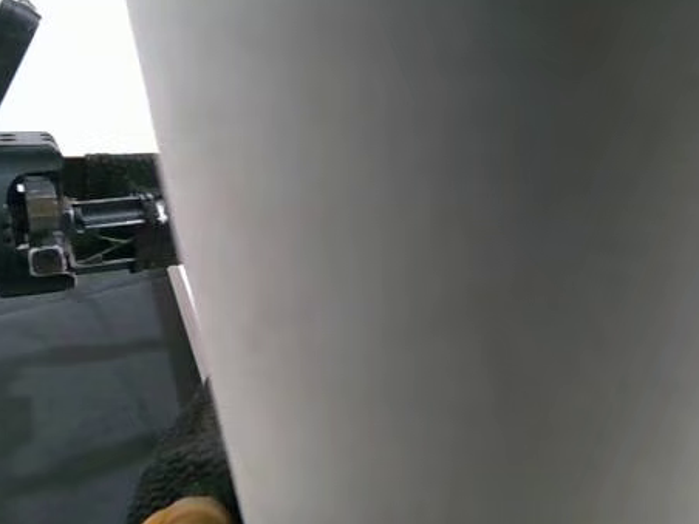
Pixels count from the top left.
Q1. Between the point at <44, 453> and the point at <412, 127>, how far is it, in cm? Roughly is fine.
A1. Roughly 27 centimeters

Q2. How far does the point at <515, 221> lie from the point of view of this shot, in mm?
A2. Roughly 47 millimeters

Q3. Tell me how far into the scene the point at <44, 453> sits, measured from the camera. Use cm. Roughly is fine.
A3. Roughly 27 centimeters

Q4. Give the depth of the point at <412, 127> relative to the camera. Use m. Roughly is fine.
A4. Roughly 0.05 meters

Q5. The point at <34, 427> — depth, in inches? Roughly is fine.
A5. Roughly 11 inches

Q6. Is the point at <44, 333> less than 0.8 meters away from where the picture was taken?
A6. Yes

